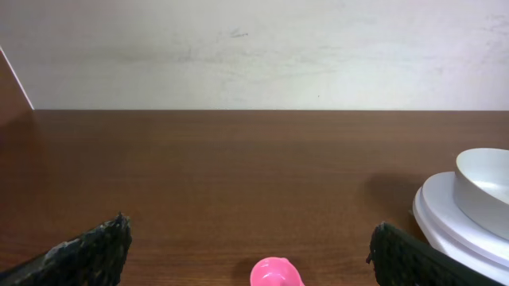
forward distance from fingertips along the approach axis to the bowl near (x=488, y=203): 5 inches
the bowl near (x=488, y=203) offset from gripper (L/R): right: 9 inches
